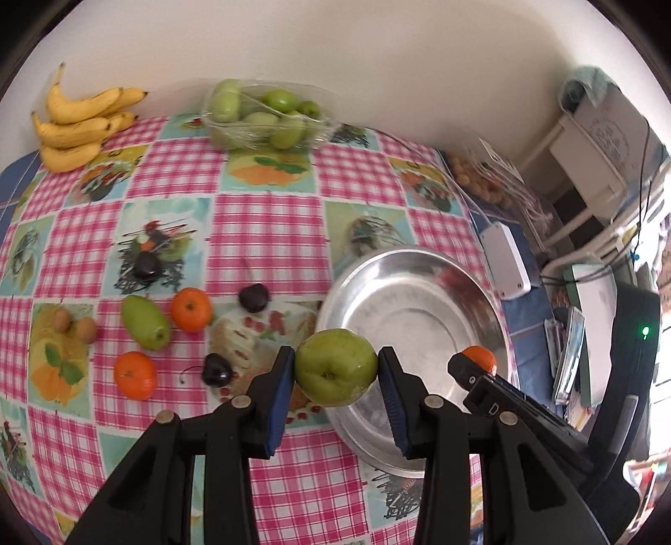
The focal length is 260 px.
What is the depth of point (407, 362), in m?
0.248
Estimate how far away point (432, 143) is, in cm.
44.4
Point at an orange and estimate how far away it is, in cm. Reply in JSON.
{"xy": [192, 307], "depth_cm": 18.3}
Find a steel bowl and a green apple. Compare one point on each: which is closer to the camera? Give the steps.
Steel bowl: pixel (411, 299), depth ≈ 27.7 cm
Green apple: pixel (336, 362), depth ≈ 10.4 cm
Compare the depths: 10.4 < 27.7
Closer: green apple
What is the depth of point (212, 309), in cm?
21.4
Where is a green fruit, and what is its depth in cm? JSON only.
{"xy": [143, 318], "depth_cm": 16.2}
